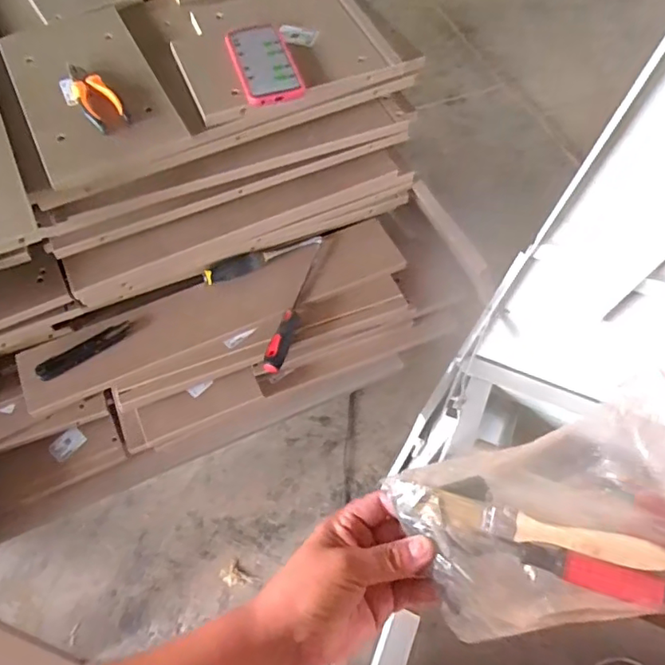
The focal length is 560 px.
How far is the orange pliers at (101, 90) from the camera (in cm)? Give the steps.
Edges: (80, 68), (126, 124)
True size across the view ≈ 10.0 cm
Size in the image = √((126 − 80)² + (124 − 68)²) = 72 px
Distance from the camera = focal length × true size ÷ size in the image = 560 × 10.0 ÷ 72 = 77.8 cm
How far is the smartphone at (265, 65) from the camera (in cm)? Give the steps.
Edges: (250, 26), (279, 102)
True size across the view ≈ 11.5 cm
Size in the image = √((279 − 250)² + (102 − 26)²) = 81 px
Distance from the camera = focal length × true size ÷ size in the image = 560 × 11.5 ÷ 81 = 79.5 cm
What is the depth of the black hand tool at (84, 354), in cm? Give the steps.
Edges: (36, 375), (134, 324)
True size across the view ≈ 17.3 cm
Size in the image = √((134 − 36)² + (375 − 324)²) = 110 px
Distance from the camera = focal length × true size ÷ size in the image = 560 × 17.3 ÷ 110 = 88.1 cm
